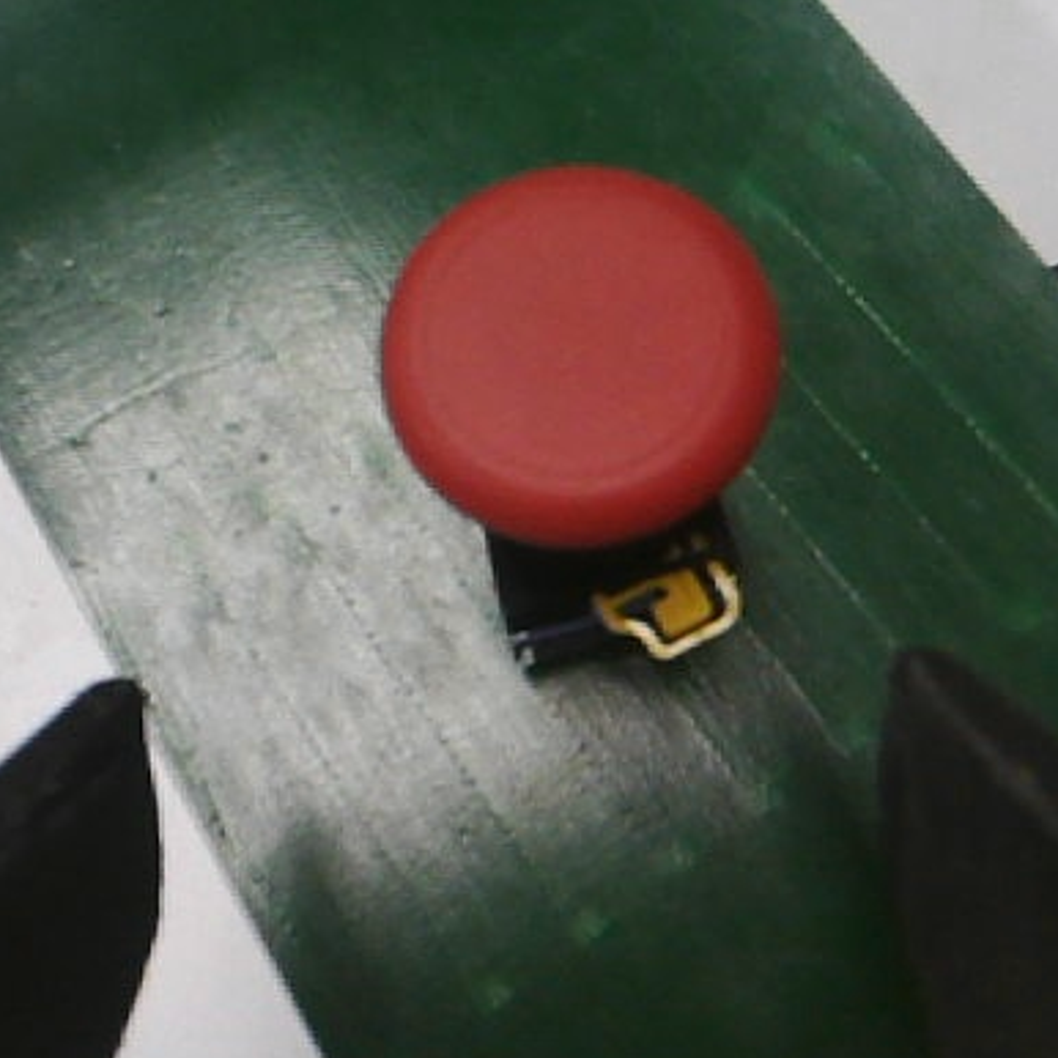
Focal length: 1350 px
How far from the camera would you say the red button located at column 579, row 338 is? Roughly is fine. Roughly 12 centimeters.
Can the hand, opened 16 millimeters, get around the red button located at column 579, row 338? No.
